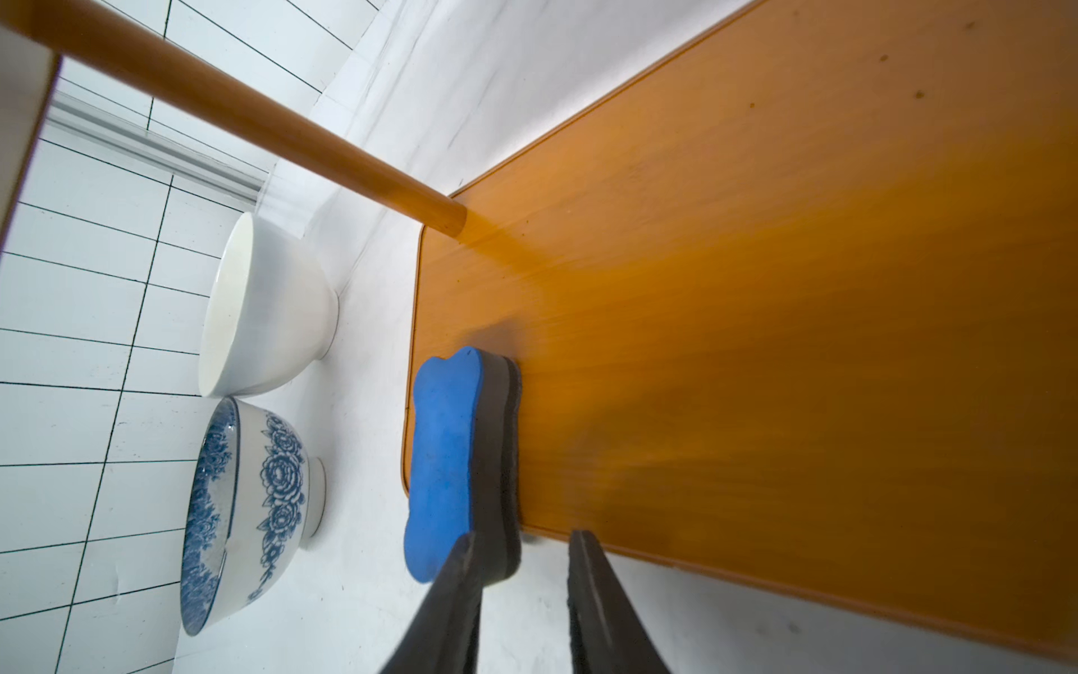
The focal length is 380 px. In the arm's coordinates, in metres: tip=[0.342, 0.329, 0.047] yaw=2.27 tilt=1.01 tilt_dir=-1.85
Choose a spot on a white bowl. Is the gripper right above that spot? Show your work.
White bowl: pixel (271, 312)
Going straight down, the gripper lands at: (588, 539)
Offset right in the picture ≈ -0.192 m
Offset up in the picture ≈ 0.104 m
Picture right, in the arm's axes = (cos(yaw), sin(yaw)) = (cos(2.27), sin(2.27)) = (-0.644, 0.765)
Picture up, in the arm's axes = (-sin(yaw), cos(yaw)) = (-0.765, -0.644)
Move = offset right × picture right + offset up × picture up = -0.192 × (-0.644, 0.765) + 0.104 × (-0.765, -0.644) = (0.044, -0.214) m
New position = tip + move = (0.342, 0.329) + (0.044, -0.214) = (0.386, 0.115) m
Length of the move = √(0.044² + (-0.214)²) = 0.218 m
Lined up (within 0.02 m)? 0.218 ≥ 0.02, so no
